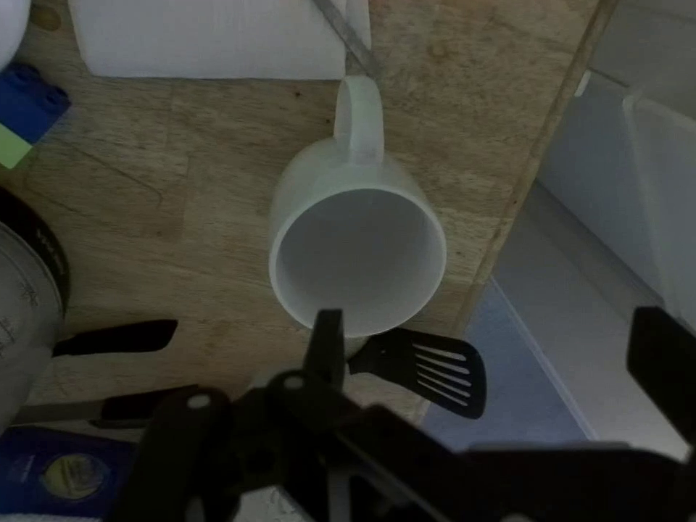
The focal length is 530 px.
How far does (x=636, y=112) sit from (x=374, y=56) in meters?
0.267

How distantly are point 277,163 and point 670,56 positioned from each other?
372 millimetres

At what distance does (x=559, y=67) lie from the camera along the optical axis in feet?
1.116

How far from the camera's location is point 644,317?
14.5 cm

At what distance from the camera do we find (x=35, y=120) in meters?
0.293

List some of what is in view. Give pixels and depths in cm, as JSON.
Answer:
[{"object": "cup", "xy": [359, 253], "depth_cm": 33.0}, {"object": "black spatula", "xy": [428, 362], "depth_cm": 42.5}]

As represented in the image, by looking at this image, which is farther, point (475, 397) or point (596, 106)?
point (596, 106)

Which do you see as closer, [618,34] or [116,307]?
[116,307]

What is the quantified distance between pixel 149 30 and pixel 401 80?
14.5 centimetres

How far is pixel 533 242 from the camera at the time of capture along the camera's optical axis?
2.776ft

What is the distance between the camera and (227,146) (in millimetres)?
342

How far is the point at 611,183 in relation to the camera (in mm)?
592

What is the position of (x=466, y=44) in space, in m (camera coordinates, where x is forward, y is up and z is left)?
(0.326, 0.134, -0.074)

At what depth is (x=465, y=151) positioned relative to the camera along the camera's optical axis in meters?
0.365

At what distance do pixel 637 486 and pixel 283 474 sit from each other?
71 mm

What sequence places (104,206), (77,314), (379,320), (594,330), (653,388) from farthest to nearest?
1. (594,330)
2. (77,314)
3. (104,206)
4. (379,320)
5. (653,388)

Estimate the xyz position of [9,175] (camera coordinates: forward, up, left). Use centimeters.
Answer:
(33.6, 5.1, 20.2)

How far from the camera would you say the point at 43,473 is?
420mm
